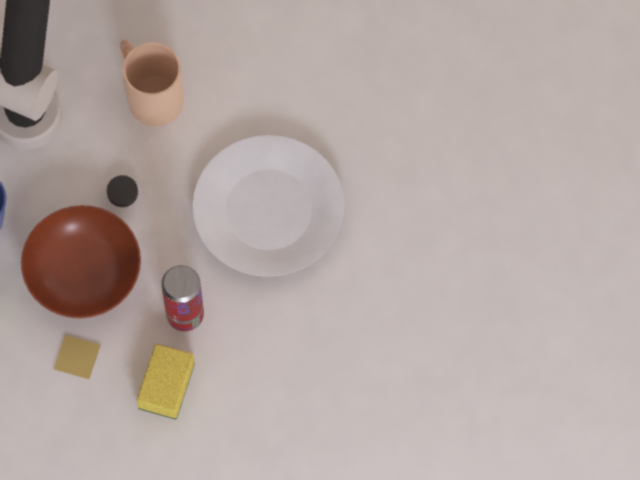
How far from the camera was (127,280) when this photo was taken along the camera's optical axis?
372.4 centimetres

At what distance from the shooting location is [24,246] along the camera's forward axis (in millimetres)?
3713

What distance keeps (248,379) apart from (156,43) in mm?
488

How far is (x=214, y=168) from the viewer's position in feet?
12.417

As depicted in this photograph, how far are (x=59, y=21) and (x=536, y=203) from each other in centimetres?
73.9

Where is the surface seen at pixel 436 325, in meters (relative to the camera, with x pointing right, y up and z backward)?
(0.162, -0.119, -3.724)

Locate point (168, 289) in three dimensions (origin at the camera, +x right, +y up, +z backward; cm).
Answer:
(-20.3, -6.6, -359.9)

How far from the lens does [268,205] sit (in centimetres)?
378.0

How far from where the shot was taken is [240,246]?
3756 millimetres

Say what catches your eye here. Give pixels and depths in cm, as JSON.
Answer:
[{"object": "cap", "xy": [122, 191], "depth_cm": 377.6}, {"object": "plate", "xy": [268, 205], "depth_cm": 378.0}]

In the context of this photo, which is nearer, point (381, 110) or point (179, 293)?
point (179, 293)

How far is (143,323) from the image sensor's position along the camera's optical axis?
3.723 metres

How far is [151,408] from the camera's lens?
3.656 metres

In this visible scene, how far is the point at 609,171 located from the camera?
3804 millimetres

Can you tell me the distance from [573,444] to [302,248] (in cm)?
46.6

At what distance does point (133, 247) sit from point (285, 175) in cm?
24.4

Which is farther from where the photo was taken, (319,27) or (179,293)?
(319,27)
